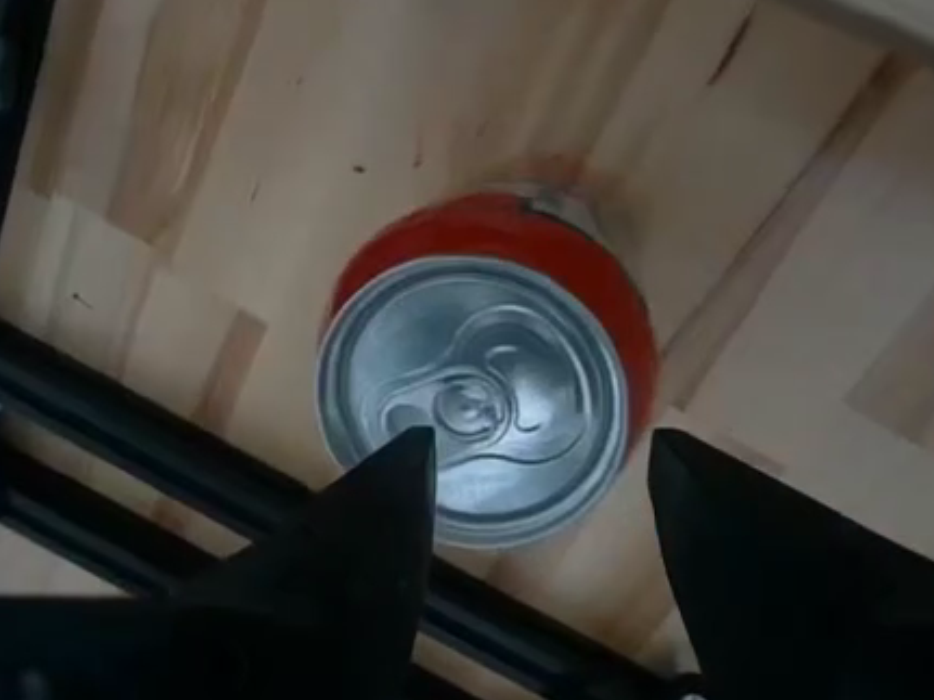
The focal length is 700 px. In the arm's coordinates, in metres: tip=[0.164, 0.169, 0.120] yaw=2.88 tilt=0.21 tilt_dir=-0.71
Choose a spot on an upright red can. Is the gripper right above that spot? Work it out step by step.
Upright red can: at (480, 389)
Going straight down, the gripper lands at: (563, 416)
Error right in the picture ≈ -0.016 m
Error up in the picture ≈ 0.004 m
Picture right, in the arm's axes = (cos(yaw), sin(yaw)) = (cos(2.88), sin(2.88)) = (-0.966, 0.259)
Picture up, in the arm's axes = (-sin(yaw), cos(yaw)) = (-0.259, -0.966)
Move = error right × picture right + error up × picture up = -0.016 × (-0.966, 0.259) + 0.004 × (-0.259, -0.966) = (0.014, -0.008) m
Target = tip + move = (0.164, 0.169) + (0.014, -0.008) = (0.178, 0.161) m
Length of the move = √(0.014² + (-0.008)²) = 0.016 m
Lined up (within 0.02 m)? 0.016 < 0.02, so yes
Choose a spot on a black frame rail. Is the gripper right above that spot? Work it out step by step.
Black frame rail: at (113, 415)
Going straight down, the gripper lands at: (563, 416)
Error right in the picture ≈ -0.180 m
Error up in the picture ≈ -0.049 m
Picture right, in the arm's axes = (cos(yaw), sin(yaw)) = (cos(2.88), sin(2.88)) = (-0.966, 0.259)
Picture up, in the arm's axes = (-sin(yaw), cos(yaw)) = (-0.259, -0.966)
Move = error right × picture right + error up × picture up = -0.180 × (-0.966, 0.259) + (-0.049) × (-0.259, -0.966) = (0.187, 0.001) m
Target = tip + move = (0.164, 0.169) + (0.187, 0.001) = (0.351, 0.170) m
Length of the move = √(0.187² + 0.001²) = 0.187 m
Lined up (within 0.02 m)? 0.187 ≥ 0.02, so no
